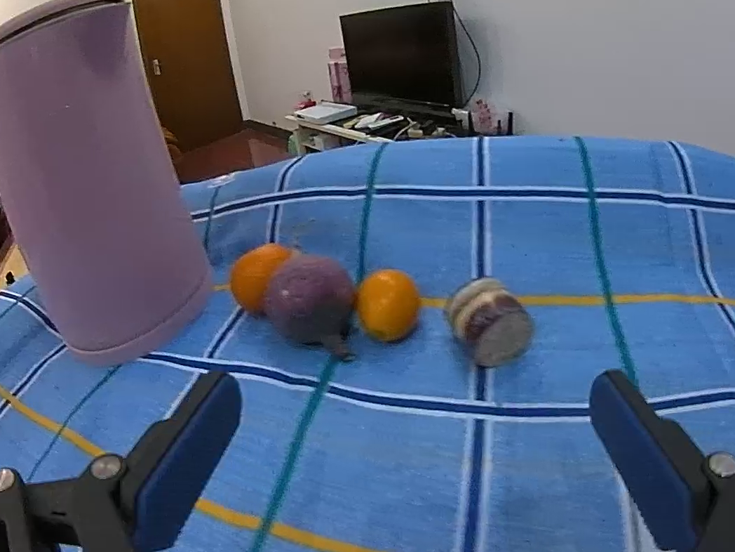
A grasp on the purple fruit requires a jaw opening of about 1.8 inches.
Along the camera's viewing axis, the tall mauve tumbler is 8.1 inches out.
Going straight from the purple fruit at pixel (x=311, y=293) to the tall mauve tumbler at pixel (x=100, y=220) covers 5.5 inches.
